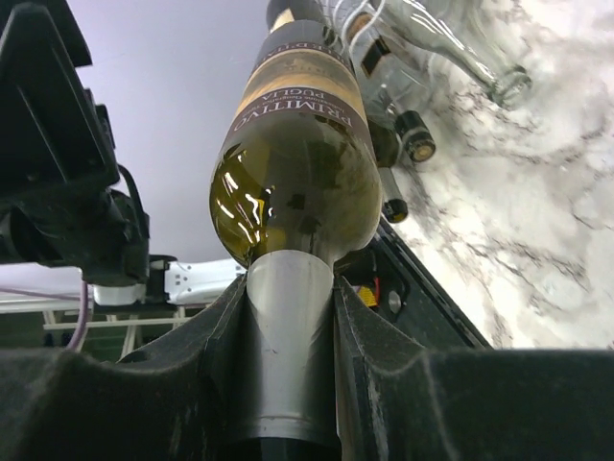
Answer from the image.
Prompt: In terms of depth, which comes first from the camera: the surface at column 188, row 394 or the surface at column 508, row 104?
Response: The surface at column 188, row 394.

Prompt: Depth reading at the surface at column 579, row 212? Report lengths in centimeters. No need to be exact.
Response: About 27 cm.

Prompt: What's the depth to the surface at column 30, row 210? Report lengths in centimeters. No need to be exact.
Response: About 25 cm.

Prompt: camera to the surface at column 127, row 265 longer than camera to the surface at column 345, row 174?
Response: Yes.

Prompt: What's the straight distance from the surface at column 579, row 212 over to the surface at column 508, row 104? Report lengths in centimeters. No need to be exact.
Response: About 10 cm.

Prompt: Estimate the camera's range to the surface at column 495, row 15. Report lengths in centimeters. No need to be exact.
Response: About 35 cm.

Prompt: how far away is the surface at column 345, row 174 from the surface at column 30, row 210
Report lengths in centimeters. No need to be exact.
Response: About 24 cm.

